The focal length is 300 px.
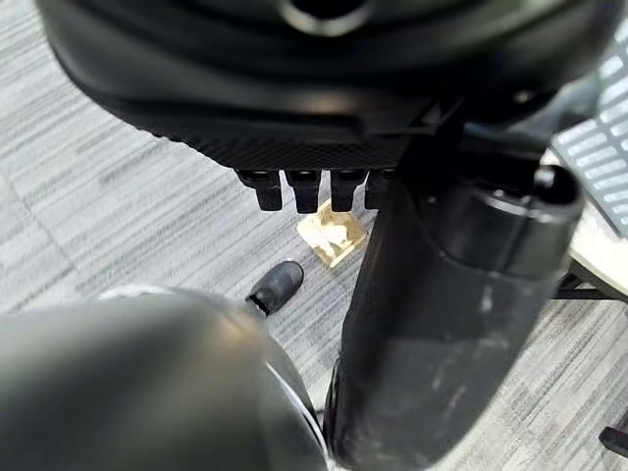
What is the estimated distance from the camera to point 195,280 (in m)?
0.553

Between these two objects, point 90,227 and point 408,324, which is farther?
point 90,227

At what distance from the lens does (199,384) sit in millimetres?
100

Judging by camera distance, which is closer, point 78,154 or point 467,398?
point 467,398

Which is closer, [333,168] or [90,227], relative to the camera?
[333,168]

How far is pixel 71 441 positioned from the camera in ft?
0.242

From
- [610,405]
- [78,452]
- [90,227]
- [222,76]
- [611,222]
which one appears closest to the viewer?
[222,76]

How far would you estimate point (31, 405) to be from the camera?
0.078 metres

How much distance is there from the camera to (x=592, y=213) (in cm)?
28.2

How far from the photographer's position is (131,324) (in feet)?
0.366

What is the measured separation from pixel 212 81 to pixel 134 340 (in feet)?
0.310

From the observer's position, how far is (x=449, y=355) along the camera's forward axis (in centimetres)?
5.6

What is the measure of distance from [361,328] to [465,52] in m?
0.053

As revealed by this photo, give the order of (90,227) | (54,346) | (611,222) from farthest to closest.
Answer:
(90,227) → (611,222) → (54,346)

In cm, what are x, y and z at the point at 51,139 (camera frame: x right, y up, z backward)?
(-50.7, 19.8, -54.4)

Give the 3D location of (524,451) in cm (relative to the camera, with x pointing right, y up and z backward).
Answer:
(41.5, -43.1, -62.6)

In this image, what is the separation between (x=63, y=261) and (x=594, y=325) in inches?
44.08

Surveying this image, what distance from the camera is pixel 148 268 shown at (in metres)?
0.542

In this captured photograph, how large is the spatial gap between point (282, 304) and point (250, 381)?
0.453m

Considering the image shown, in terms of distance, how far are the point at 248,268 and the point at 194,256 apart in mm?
101

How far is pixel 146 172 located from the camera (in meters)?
0.564

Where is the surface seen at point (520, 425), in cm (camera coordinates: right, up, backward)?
(41.0, -37.8, -63.3)
